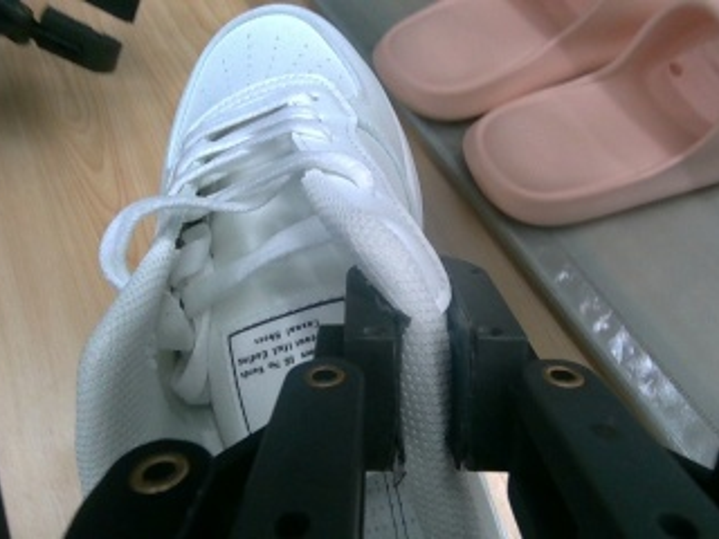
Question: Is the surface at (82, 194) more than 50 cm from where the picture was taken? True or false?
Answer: False

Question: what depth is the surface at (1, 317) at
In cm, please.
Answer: About 28.7 cm

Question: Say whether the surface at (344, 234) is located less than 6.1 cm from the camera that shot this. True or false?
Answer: False

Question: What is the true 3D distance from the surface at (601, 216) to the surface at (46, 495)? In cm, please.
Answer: About 34.3 cm

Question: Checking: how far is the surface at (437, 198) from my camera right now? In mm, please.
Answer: About 311 mm

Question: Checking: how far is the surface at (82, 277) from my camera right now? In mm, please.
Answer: About 296 mm

